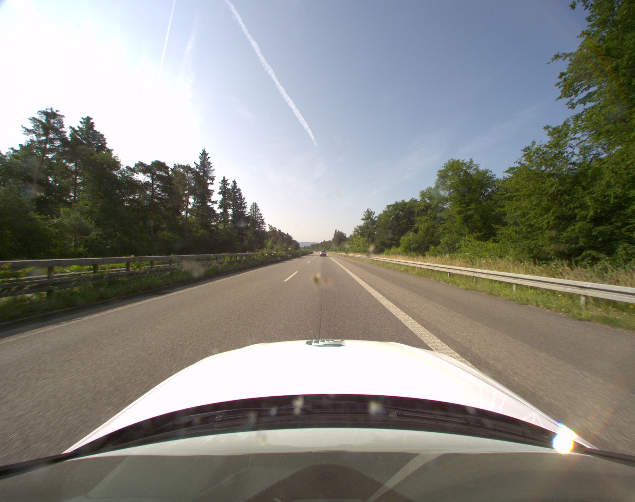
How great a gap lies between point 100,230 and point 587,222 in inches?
2288

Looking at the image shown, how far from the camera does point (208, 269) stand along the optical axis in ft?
45.5

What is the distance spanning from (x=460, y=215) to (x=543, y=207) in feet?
84.4

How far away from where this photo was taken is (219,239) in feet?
232

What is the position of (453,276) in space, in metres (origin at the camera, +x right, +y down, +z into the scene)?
(6.11, 1.23, 11.00)

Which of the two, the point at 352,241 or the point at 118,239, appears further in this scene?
the point at 352,241

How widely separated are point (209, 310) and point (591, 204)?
73.4ft

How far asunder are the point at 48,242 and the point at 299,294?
117 feet

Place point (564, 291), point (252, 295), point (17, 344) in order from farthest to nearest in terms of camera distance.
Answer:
point (252, 295) > point (564, 291) > point (17, 344)

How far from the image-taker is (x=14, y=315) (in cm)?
517

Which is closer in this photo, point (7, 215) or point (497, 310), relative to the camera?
point (497, 310)

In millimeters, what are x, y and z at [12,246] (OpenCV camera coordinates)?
(-31516, -305, 24210)

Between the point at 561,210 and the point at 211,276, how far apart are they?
23677mm

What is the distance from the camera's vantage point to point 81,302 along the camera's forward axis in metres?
6.55

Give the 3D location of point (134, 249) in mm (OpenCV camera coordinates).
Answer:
(-32050, -94, 40716)

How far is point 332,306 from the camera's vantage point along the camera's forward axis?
6642 mm

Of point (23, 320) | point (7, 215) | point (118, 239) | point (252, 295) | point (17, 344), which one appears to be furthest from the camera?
point (118, 239)

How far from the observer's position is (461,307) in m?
6.33

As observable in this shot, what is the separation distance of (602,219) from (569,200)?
2.63m

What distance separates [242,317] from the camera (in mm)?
5705

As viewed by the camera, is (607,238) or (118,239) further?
(118,239)

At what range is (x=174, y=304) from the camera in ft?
24.0

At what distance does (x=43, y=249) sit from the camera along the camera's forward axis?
87.7ft
